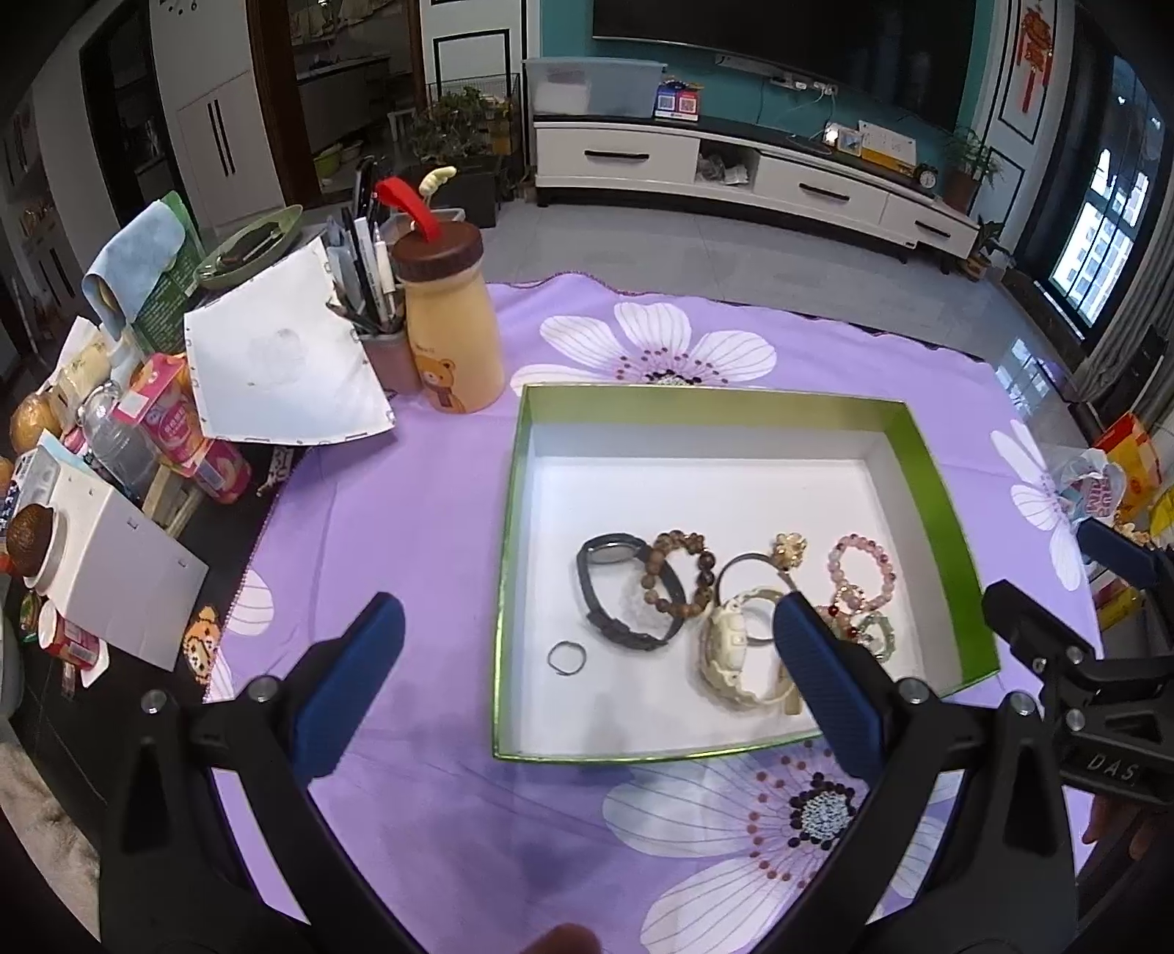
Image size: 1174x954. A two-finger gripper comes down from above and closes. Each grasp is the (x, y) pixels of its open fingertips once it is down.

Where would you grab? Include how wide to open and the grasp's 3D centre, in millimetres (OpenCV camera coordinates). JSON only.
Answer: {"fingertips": [[567, 590], [684, 564]], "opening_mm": 73, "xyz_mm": [24, 67, 263]}

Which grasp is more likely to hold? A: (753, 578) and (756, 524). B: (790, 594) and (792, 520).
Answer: B

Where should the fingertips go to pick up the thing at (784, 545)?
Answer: [[784, 528], [787, 580]]

